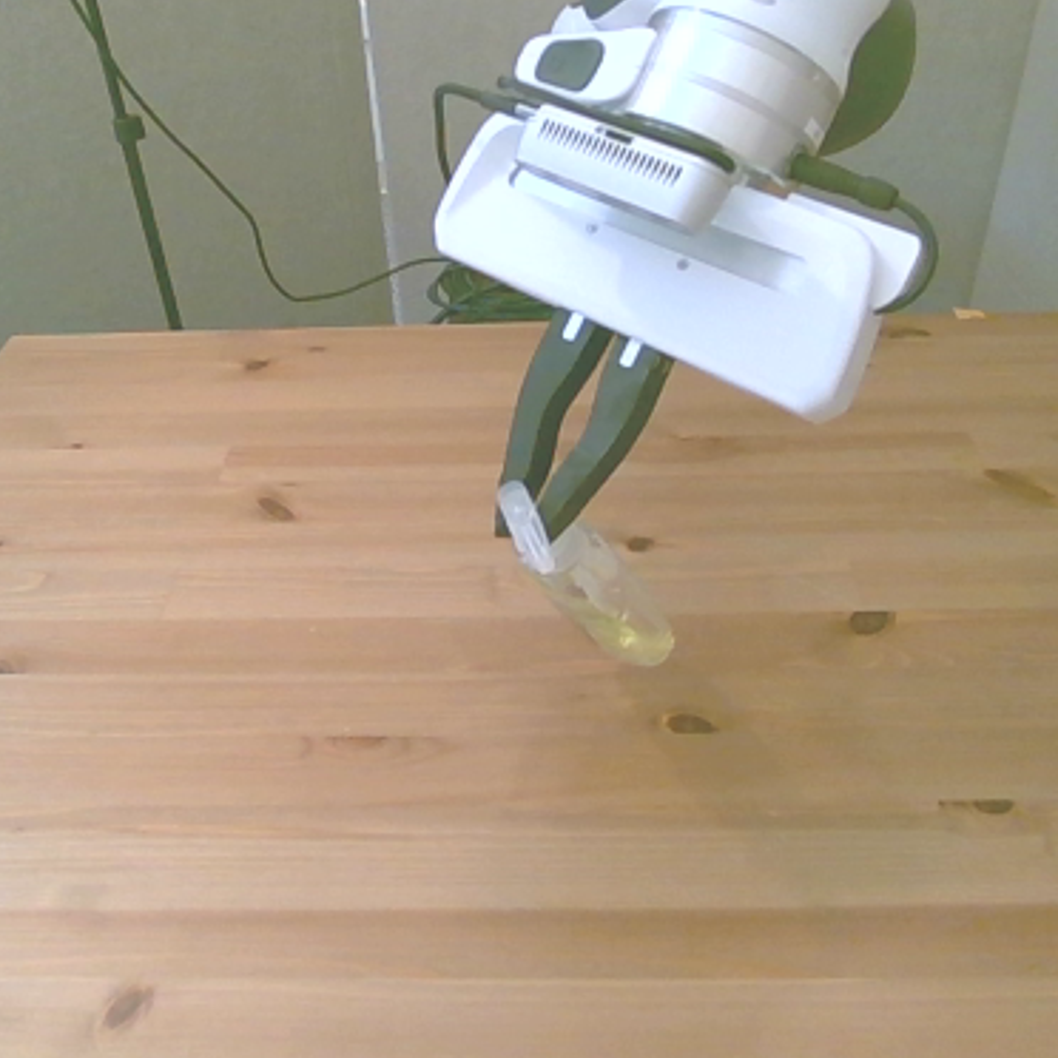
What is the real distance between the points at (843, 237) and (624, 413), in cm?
11.5
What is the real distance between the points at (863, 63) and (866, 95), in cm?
1.5
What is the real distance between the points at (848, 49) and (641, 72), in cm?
8.4
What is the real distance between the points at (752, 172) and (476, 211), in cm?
12.5
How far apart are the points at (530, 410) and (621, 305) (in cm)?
6.0
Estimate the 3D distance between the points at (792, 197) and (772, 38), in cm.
6.1
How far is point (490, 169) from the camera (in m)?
0.50
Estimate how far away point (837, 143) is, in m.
0.56
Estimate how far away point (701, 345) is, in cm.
43.8
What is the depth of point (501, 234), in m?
0.49
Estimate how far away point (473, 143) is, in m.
0.50
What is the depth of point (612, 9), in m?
0.52
